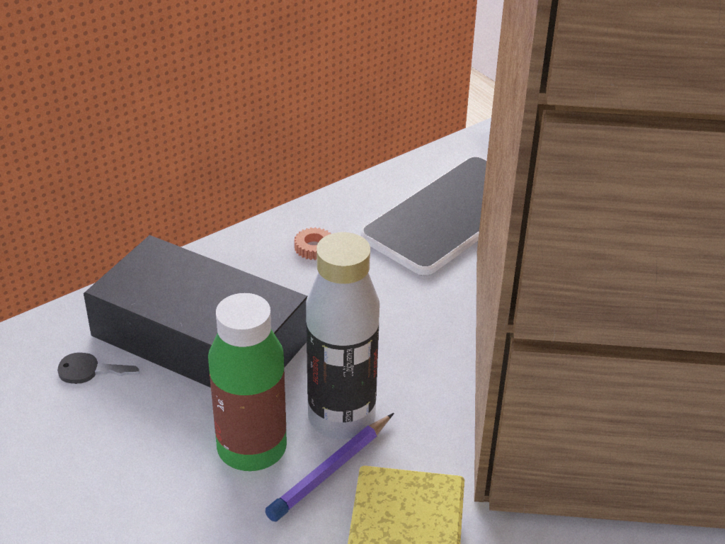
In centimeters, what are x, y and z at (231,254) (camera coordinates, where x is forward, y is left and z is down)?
(84.6, 9.7, -1.3)

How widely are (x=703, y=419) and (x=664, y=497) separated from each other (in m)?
0.065

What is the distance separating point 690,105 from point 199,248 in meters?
0.454

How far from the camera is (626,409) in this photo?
600 millimetres

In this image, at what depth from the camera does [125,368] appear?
750mm

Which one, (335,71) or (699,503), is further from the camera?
(335,71)

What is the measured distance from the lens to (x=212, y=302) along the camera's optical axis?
746mm

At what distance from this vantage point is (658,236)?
0.526m

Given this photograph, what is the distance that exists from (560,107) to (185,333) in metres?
0.280

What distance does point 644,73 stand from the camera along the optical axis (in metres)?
0.473

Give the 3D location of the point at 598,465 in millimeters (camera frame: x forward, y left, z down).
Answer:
(629, -129, 106)

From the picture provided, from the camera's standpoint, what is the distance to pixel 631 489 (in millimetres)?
640

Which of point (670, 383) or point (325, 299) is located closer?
point (670, 383)

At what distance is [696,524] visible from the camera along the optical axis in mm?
655

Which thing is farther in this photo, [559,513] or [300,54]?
[300,54]

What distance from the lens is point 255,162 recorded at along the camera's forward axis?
1.359m

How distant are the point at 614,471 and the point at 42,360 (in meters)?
0.376
